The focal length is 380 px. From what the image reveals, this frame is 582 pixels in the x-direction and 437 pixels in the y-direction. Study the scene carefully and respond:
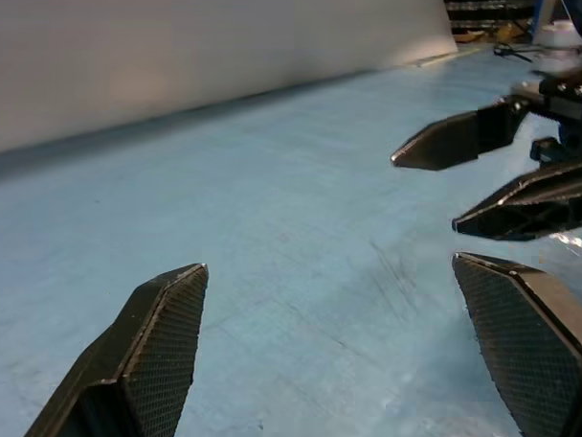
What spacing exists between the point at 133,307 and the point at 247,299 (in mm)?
151

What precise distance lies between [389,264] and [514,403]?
0.573ft

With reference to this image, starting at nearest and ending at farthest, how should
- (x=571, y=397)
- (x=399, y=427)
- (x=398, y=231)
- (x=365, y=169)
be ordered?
(x=571, y=397) < (x=399, y=427) < (x=398, y=231) < (x=365, y=169)

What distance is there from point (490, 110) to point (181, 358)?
0.195 metres

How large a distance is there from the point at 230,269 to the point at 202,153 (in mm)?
205

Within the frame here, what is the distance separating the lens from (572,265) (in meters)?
0.230

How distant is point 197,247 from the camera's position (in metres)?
0.263

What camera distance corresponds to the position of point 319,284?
239 mm

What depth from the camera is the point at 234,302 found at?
22.2 cm

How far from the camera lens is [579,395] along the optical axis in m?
0.060

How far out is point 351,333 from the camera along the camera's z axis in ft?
0.675

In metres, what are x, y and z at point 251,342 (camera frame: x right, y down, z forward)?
(-0.021, 0.065, 0.199)

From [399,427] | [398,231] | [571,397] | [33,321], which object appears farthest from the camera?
[398,231]

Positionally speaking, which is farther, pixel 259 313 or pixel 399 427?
pixel 259 313

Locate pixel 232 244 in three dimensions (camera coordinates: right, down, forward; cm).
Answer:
(-4.1, 1.9, 26.8)

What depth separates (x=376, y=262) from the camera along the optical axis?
0.256 m

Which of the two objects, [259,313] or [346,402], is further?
[259,313]

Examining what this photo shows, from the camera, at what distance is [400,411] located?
16.7 centimetres

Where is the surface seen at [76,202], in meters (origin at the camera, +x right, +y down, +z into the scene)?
(-0.186, -0.014, 0.327)

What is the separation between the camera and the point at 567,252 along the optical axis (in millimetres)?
242

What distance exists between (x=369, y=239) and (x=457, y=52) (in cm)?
88.1

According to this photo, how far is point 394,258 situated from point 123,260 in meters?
0.181
